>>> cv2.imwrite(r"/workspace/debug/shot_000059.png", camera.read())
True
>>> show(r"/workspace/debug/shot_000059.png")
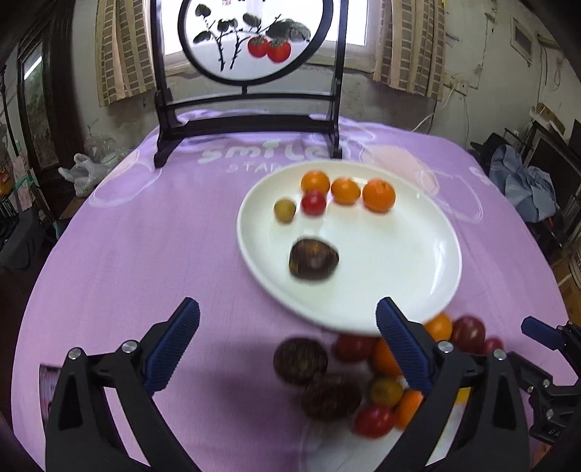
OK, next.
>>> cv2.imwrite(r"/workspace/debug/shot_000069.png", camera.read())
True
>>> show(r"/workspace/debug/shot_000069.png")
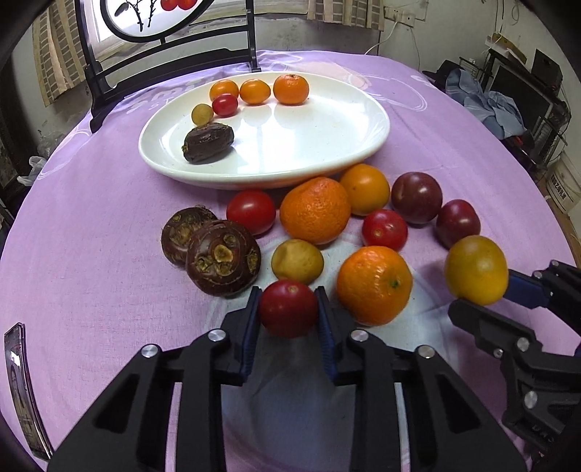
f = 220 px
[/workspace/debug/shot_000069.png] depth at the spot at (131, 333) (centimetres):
11.0
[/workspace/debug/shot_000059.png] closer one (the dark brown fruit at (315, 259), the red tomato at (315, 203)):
dark brown fruit
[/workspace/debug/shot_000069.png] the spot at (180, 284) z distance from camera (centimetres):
13.0
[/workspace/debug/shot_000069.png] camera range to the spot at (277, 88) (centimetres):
22.6
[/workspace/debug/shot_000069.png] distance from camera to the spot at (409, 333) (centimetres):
11.3
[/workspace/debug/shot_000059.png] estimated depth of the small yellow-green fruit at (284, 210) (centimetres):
25.1
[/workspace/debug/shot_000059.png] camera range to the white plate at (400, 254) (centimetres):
23.3
